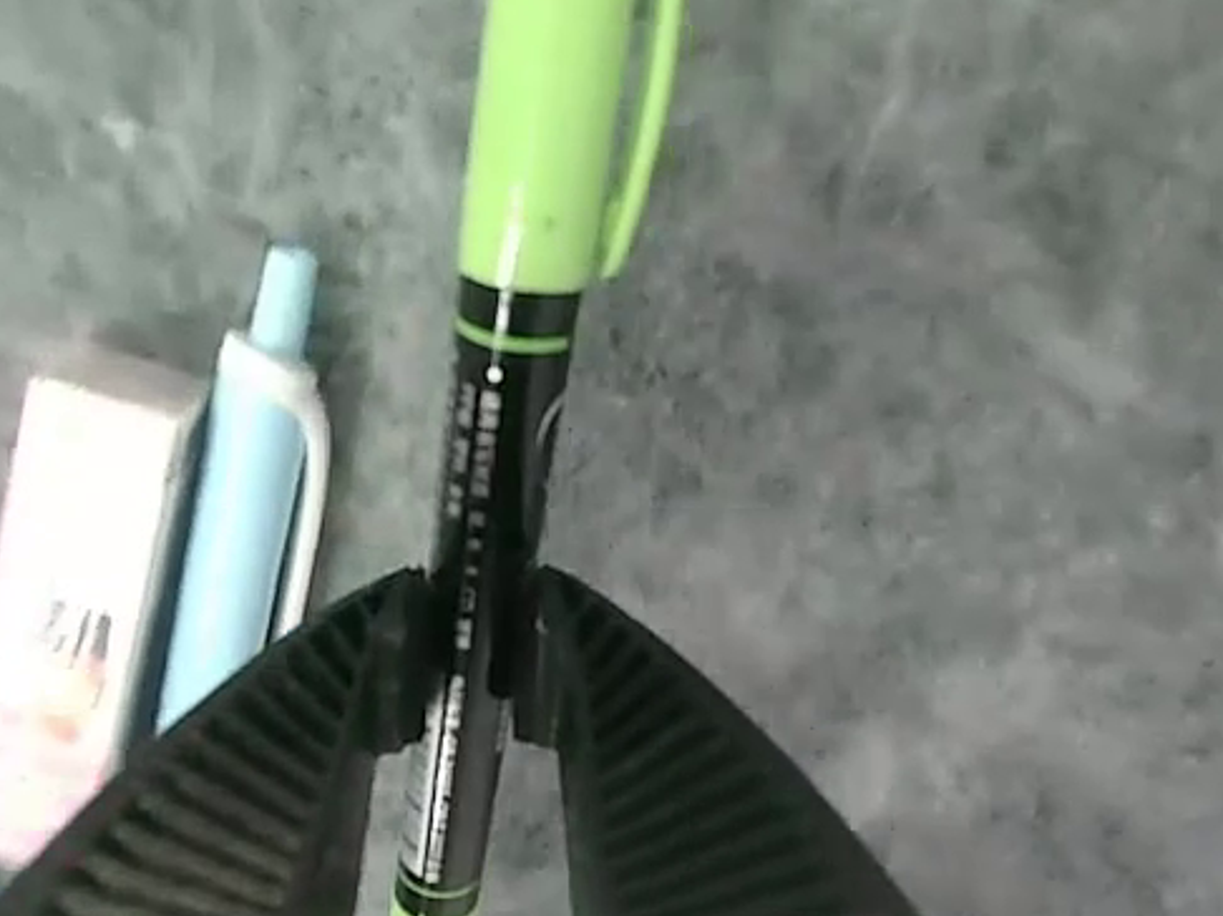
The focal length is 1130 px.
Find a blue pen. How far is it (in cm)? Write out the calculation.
Location: (262, 476)
Edges: (199, 484), (323, 505)
Span in pixels = √((323 − 199)² + (505 − 484)²) = 126 px
Actual span ≈ 1.4 cm
Depth = focal length × actual span ÷ span in pixels = 1130 × 1.4 ÷ 126 = 12.6 cm
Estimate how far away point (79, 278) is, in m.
0.123
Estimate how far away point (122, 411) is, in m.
0.113
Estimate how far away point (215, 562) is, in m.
0.123
